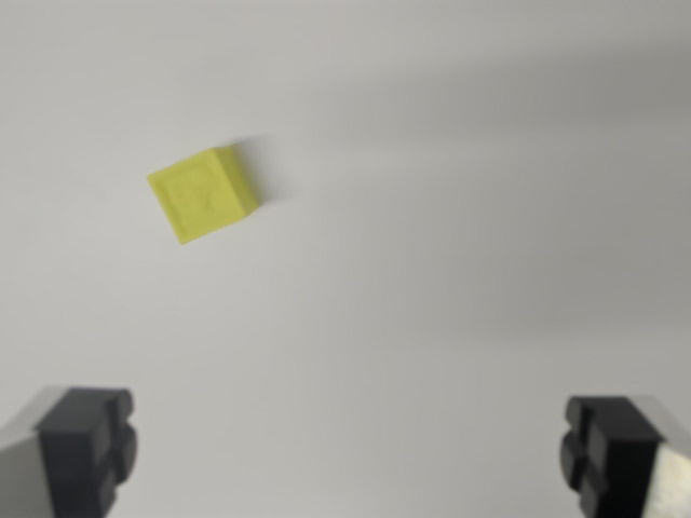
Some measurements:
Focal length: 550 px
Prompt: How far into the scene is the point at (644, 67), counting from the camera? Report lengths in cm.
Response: approx. 41.0 centimeters

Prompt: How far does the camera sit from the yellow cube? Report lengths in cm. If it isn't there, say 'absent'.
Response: approx. 39.5 centimeters

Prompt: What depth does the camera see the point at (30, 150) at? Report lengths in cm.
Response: approx. 44.2 centimeters

